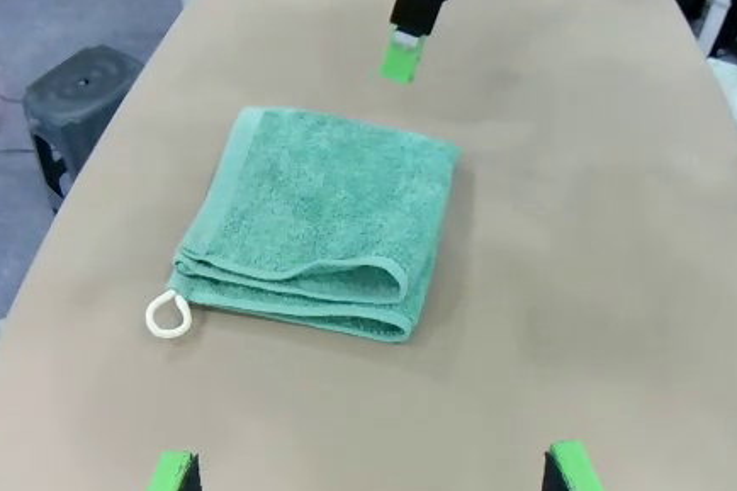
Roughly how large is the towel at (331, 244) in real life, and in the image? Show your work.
Real span ≈ 17.2 cm
Endpoints: (198, 215), (433, 267)
Apparent span = √((433 - 198)² + (267 - 215)²) = 241 px
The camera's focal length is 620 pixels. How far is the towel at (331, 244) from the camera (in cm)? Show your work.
Distance = focal length · real span / apparent span = 620 · 17.2 / 241 = 44.2 cm
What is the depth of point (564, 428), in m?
0.351
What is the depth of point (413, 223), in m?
0.424
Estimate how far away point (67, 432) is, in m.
0.336
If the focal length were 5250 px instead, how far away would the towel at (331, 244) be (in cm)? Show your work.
Distance = focal length · real span / apparent span = 5250 · 17.2 / 241 = 374.7 cm
